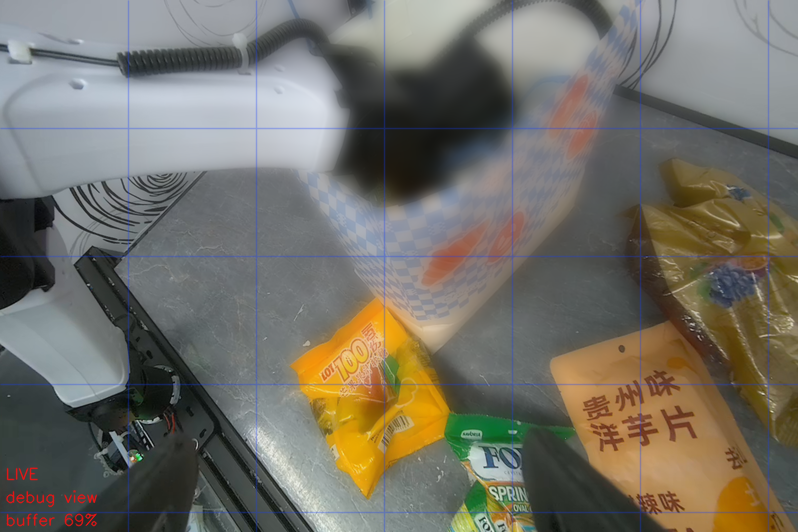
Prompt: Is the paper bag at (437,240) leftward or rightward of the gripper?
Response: right

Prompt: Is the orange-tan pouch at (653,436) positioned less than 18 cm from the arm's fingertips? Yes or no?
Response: no

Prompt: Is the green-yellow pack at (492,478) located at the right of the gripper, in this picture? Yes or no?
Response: yes

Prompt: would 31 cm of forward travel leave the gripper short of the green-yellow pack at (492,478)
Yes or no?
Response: no

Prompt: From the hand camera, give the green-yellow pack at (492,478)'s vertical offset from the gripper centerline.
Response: 23.9 cm down

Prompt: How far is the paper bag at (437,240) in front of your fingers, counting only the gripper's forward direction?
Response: 16.8 cm

